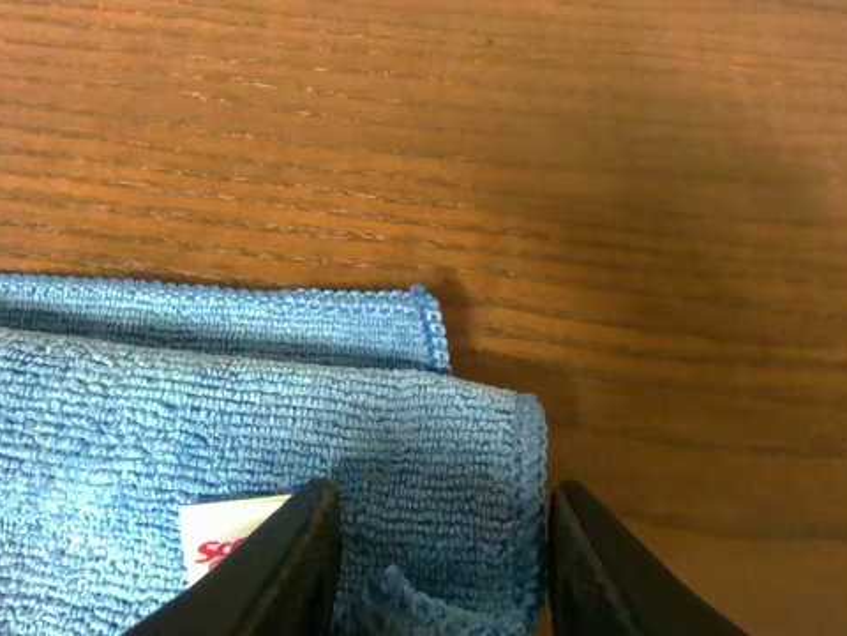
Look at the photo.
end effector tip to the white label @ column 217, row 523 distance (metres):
0.037
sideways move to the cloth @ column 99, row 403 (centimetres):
5.9 to the left
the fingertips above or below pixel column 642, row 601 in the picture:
above
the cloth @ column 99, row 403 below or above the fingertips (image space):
above
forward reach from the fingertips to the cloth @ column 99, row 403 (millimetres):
11
